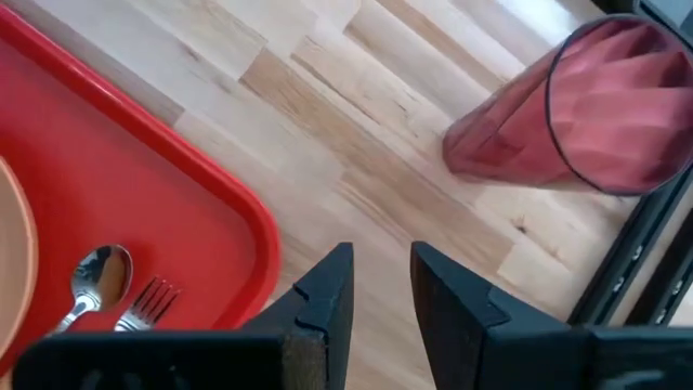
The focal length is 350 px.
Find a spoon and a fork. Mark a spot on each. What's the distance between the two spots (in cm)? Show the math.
Spoon: pixel (102, 275), depth ~ 27.5 cm
Fork: pixel (141, 317), depth ~ 28.3 cm
Offset in the image plane ~ 4.5 cm
Depth offset = 28.3 - 27.5 = 0.8 cm
Total distance = sqrt(offset in the image plane**2 + depth offset**2) = sqrt(4.5**2 + 0.8**2) = 4.6 cm
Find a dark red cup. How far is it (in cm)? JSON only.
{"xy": [583, 128], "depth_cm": 23.5}
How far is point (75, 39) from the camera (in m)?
0.281
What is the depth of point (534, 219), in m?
0.336
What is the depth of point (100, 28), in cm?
28.3
